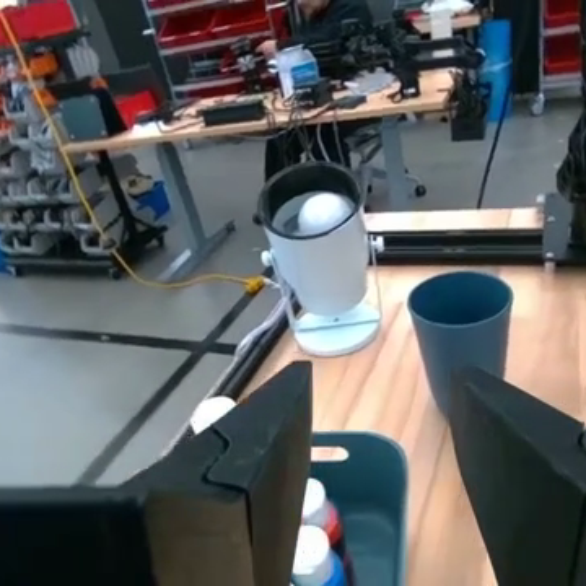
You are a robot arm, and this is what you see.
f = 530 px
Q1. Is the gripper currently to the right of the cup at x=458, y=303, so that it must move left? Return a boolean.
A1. false

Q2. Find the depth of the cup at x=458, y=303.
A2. roughly 474 millimetres

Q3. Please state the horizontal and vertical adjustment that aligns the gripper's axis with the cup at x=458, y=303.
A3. right by 100 millimetres, then down by 112 millimetres

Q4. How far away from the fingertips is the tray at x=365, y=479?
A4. roughly 310 millimetres

